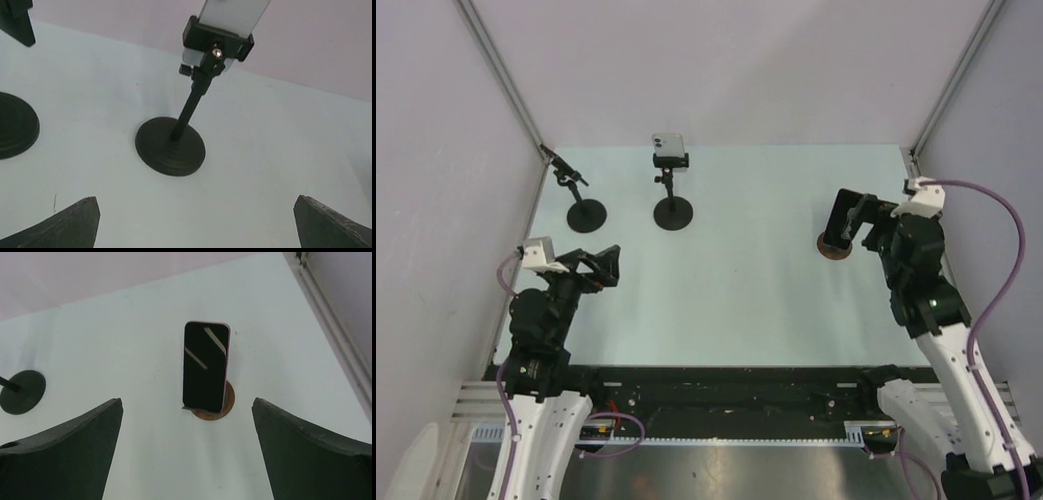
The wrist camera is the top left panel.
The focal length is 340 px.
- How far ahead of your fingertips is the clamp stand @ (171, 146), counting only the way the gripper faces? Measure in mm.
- 258 mm
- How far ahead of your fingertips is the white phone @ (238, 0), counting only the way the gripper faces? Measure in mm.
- 312 mm
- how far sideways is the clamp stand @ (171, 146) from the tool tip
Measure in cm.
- 3.9 cm left
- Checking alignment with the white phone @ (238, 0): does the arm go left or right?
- Right
